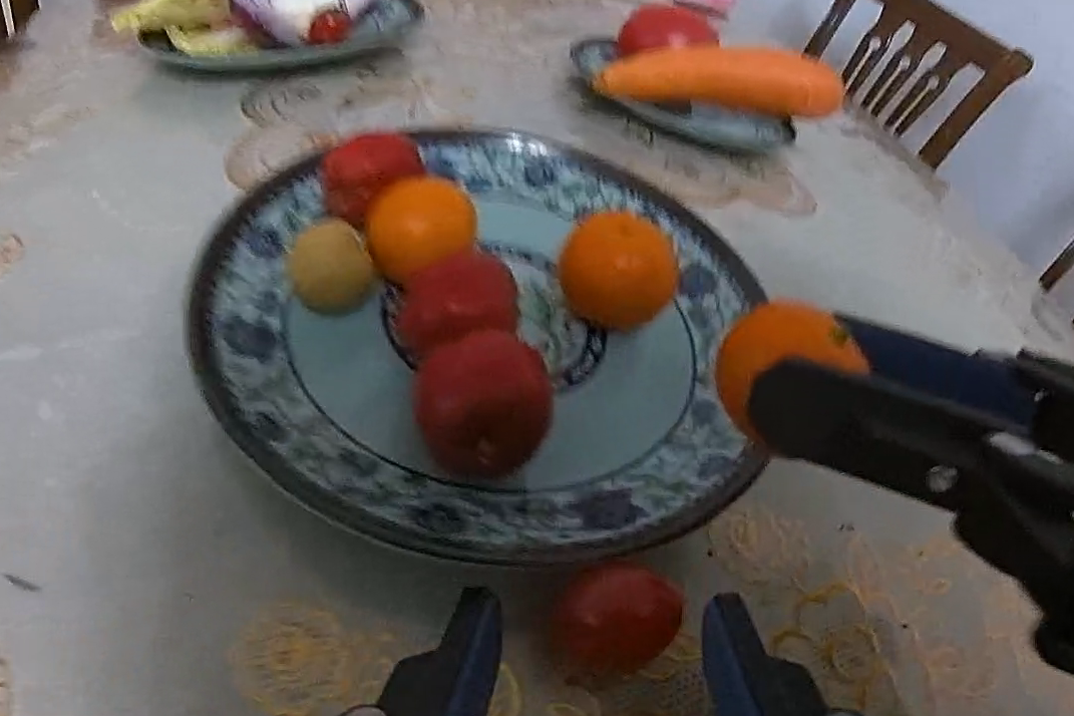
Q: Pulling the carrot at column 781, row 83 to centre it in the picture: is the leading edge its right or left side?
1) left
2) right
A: 1
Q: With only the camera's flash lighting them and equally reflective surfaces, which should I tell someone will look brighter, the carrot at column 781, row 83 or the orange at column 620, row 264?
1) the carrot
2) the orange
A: 2
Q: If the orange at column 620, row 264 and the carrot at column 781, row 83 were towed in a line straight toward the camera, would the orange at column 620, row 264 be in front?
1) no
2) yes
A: 2
